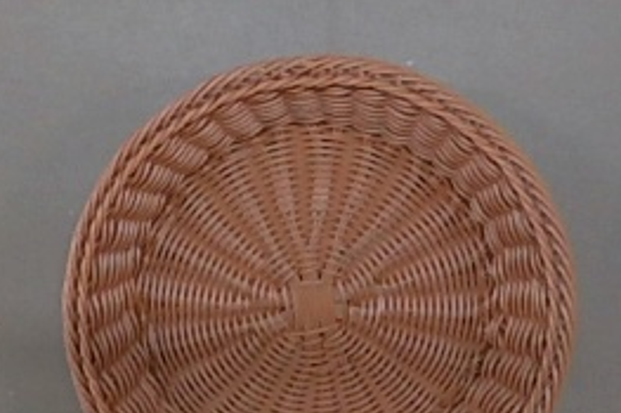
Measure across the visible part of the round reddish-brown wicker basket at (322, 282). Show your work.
Physical size ≈ 28.9 cm
Edges: (64, 306), (572, 306)
Size in the image = 572 − 64 = 508 px
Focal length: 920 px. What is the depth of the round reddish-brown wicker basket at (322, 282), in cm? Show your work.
Depth = focal length × physical size / size in the image = 920 × 28.9 / 508 = 52.3 cm
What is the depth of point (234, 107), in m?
0.523
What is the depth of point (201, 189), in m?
0.561
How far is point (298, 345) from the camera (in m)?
0.569
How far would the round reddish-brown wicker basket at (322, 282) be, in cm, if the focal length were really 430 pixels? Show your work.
Depth = focal length × physical size / size in the image = 430 × 28.9 / 508 = 24.5 cm
